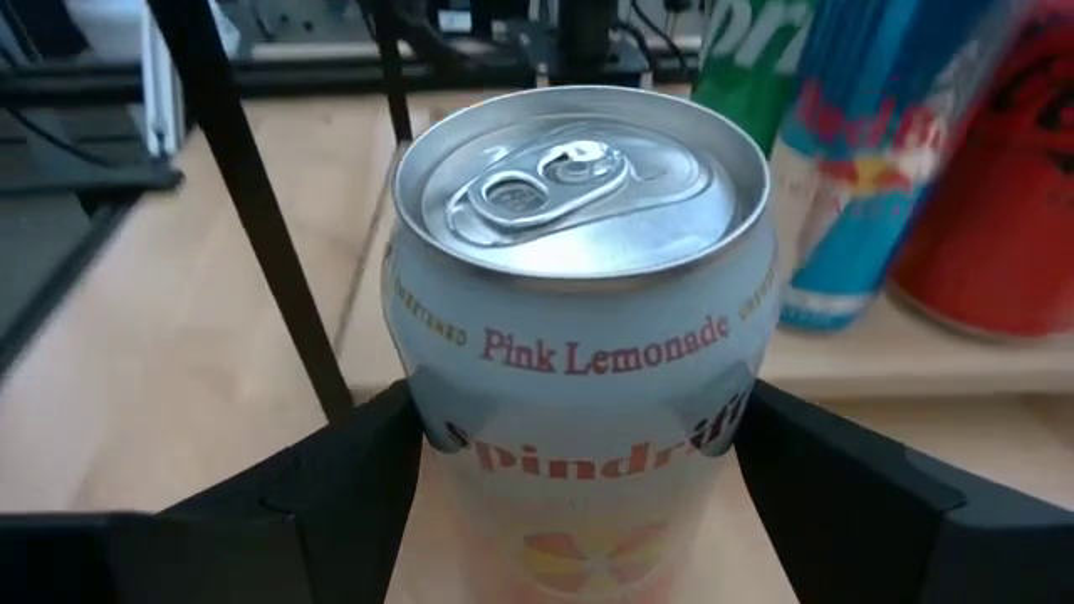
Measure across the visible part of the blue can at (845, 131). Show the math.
Real span ≈ 4.7 cm
Opposite edges: (794, 104), (932, 177)
Span in pixels = √((932 − 794)² + (177 − 104)²) = 156 px
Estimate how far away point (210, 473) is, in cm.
20.3
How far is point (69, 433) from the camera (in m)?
0.215
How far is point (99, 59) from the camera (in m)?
0.508
